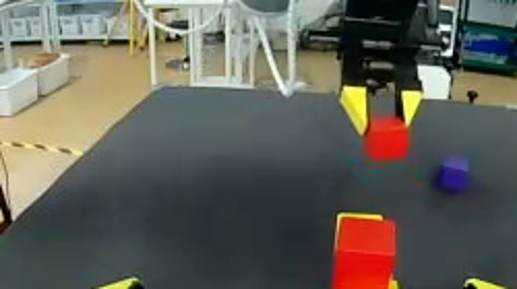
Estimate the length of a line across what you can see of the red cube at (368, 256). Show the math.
Physical size ≈ 3.0 cm
Endpoints: (336, 253), (396, 259)
Apparent size = √((396 - 336)² + (259 - 253)²) = 60 px
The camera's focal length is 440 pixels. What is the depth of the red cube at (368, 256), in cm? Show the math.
Depth = focal length · physical size / apparent size = 440 · 3.0 / 60 = 22.0 cm
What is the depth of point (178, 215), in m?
0.418
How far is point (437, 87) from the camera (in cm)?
265.2
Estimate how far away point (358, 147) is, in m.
0.585
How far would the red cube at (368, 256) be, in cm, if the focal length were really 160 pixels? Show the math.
Depth = focal length · physical size / apparent size = 160 · 3.0 / 60 = 8.0 cm
